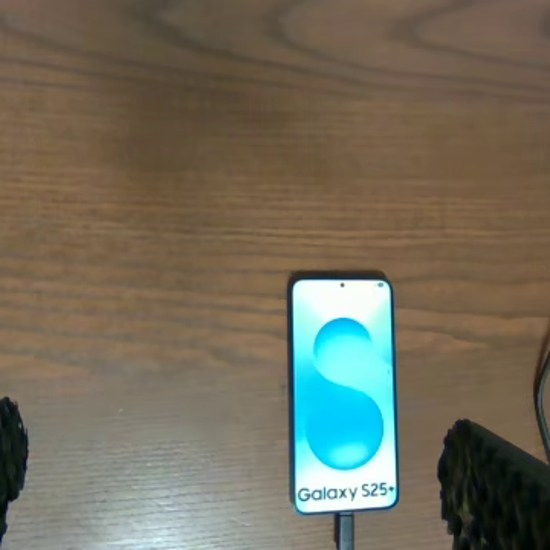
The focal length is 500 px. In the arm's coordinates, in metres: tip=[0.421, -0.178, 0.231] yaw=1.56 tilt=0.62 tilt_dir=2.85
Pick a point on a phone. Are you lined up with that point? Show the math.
Phone: at (339, 300)
Where the gripper would land if lowered vertically: (158, 373)
Error right in the image ≈ 0.121 m
Error up in the image ≈ 0.051 m
Image right, in the arm's axes = (cos(yaw), sin(yaw)) = (cos(1.56), sin(1.56)) = (0.011, 1.000)
Image up, in the arm's axes = (-sin(yaw), cos(yaw)) = (-1.000, 0.011)
Move = error right * image right + error up * image up = 0.121 * (0.011, 1.000) + 0.051 * (-1.000, 0.011) = (-0.050, 0.122) m
Goal = tip + move = (0.421, -0.178) + (-0.050, 0.122) = (0.371, -0.056) m
Distance to move = sqrt((-0.050)^2 + 0.122^2) = 0.132 m
Lined up (within 0.02 m)? 0.132 >= 0.02, so no
